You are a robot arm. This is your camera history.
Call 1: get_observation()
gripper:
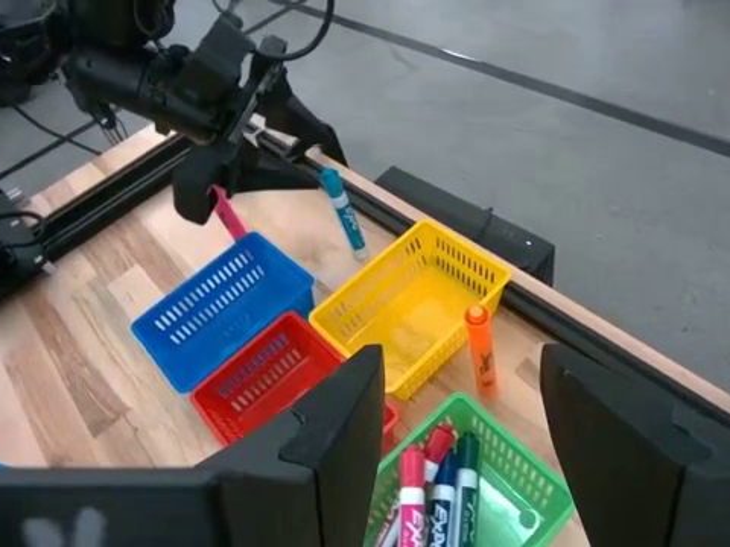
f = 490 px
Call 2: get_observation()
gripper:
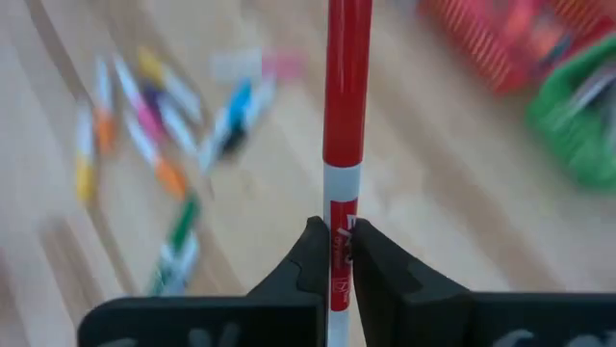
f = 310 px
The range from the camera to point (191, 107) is 11 inches.
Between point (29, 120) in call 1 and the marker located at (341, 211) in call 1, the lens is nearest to the marker located at (341, 211) in call 1.
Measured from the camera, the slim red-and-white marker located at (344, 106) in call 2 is 3 inches away.
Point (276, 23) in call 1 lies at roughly 120 inches from the camera.
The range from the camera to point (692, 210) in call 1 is 58 inches.
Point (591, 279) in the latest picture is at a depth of 10 inches.
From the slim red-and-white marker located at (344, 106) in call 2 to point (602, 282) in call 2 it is 12 inches.
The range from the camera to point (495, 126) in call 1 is 78 inches.
